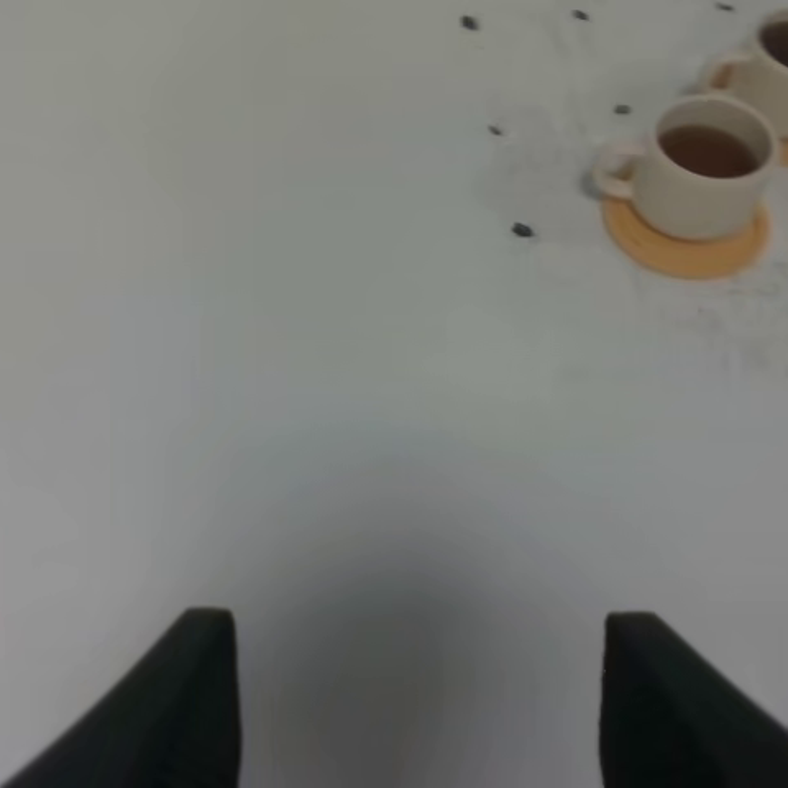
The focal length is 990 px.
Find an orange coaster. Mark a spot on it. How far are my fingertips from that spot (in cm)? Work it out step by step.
Where the fingertips would meet: pixel (428, 642), depth ~ 12.4 cm
Orange coaster: pixel (660, 253), depth ~ 43.4 cm
Ahead = object depth - fingertip depth = 43.4 - 12.4 = 31.0 cm
Right of the fingertips ~ 10.9 cm
Down from the fingertips ~ -9.4 cm
Total distance = sqrt(ahead**2 + right**2 + down**2) = sqrt(31.0**2 + 10.9**2 + (-9.4)**2) = 34.2 cm
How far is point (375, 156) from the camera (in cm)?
45.9
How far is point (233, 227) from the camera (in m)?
0.431
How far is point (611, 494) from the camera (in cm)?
37.4
